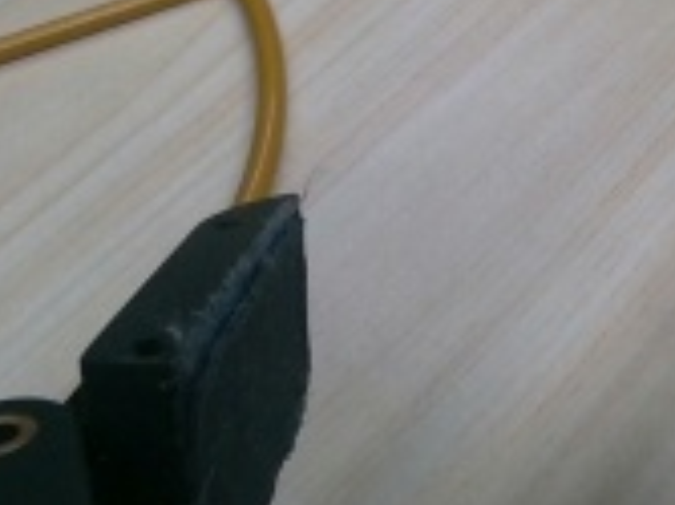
Question: So how far away from us is the spot at pixel 539,470 in this picture? Roughly is fine.
Answer: about 13 cm

Question: So how far away from us is the spot at pixel 487,482 in this picture? Roughly is fine.
Answer: about 13 cm

Question: So how far away from us is the spot at pixel 551,18 in this picture? Roughly is fine.
Answer: about 17 cm

Question: So how far away from us is the spot at pixel 276,373 in this picture? Roughly is fine.
Answer: about 9 cm

Question: So how far away from us is the spot at pixel 34,115 in this picture? Roughly is fine.
Answer: about 16 cm

